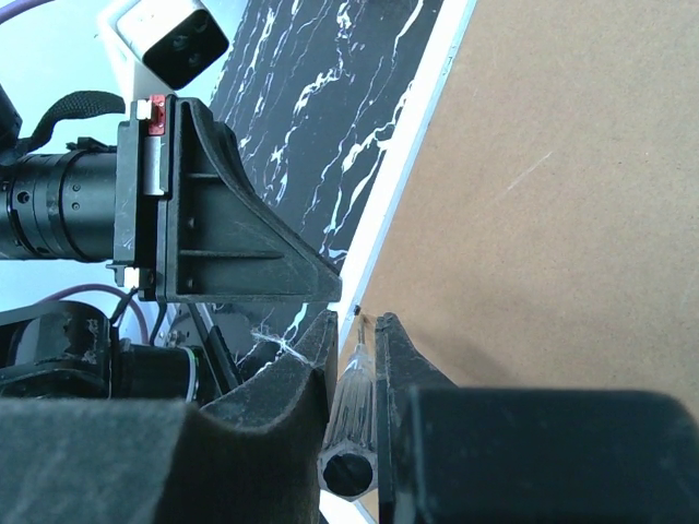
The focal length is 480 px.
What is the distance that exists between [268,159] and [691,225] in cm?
34.4

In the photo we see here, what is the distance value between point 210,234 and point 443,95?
132 mm

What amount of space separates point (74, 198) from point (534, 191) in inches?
8.40

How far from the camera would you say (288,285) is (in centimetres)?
23.7

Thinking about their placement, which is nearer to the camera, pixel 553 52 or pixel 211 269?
pixel 553 52

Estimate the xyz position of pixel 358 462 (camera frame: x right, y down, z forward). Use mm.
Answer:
(2, 43, 101)

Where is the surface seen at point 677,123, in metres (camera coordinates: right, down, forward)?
(0.099, -0.042, 0.136)

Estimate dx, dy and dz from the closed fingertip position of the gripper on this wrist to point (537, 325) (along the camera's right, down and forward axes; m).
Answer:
(0.062, 0.003, 0.008)

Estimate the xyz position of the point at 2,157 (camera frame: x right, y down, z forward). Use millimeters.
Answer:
(-167, -50, 240)

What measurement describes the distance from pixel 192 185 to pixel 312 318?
114 millimetres

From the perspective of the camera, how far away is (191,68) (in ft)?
0.87

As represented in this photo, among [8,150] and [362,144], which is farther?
[362,144]

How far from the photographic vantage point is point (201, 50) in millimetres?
260

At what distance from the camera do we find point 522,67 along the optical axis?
18.9 cm

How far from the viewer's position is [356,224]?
0.955ft

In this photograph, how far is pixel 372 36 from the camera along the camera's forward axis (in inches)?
12.87

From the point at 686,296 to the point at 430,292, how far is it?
97 millimetres

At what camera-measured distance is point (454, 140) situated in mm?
211

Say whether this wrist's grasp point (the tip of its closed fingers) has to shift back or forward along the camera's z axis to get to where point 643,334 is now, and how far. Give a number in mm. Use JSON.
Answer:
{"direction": "back", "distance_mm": 19}

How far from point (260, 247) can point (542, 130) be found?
14.0cm

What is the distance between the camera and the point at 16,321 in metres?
0.34

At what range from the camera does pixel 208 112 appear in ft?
0.80

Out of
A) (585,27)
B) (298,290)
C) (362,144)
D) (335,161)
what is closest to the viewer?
(585,27)

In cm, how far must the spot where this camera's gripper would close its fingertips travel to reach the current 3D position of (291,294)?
9.4

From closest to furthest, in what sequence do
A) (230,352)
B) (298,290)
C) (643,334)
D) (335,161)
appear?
(643,334), (298,290), (335,161), (230,352)

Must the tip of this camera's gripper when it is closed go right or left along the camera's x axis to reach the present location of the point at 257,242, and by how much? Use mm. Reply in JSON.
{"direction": "left", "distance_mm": 48}

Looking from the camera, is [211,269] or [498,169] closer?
[498,169]
